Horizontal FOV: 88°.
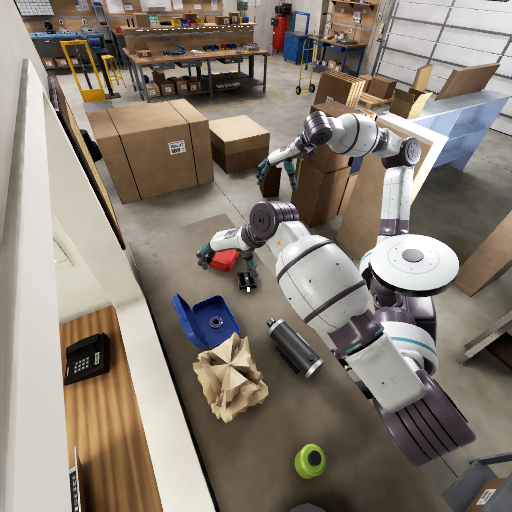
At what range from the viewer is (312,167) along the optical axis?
9.312 ft

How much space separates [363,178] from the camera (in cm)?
247.1

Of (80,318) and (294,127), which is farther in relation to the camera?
(294,127)

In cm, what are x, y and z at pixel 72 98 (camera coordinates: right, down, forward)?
(-427.4, -366.9, 618.1)

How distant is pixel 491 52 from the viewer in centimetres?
519.5

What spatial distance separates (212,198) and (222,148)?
31.75 inches

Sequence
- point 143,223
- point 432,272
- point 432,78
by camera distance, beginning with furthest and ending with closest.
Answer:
point 432,78
point 143,223
point 432,272

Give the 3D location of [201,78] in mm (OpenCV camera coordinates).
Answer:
(-1336, -4353, 6507)

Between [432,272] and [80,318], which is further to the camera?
[80,318]

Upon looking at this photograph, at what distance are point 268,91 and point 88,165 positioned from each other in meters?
7.432

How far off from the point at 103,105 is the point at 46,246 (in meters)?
6.846

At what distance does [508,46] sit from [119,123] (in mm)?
7003

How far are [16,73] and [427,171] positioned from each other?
2398mm

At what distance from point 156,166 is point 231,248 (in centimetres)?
315.9

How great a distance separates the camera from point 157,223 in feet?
10.630

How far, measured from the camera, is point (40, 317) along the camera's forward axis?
0.177 metres

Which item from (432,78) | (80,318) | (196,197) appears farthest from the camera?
(432,78)

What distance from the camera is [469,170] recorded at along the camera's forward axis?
436.9 centimetres

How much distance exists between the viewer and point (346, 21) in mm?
7618

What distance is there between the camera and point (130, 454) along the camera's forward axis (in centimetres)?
110.7

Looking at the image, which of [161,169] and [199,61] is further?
[199,61]

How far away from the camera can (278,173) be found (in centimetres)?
342.6

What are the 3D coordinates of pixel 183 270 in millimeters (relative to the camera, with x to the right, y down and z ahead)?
(-357, 71, 1308)
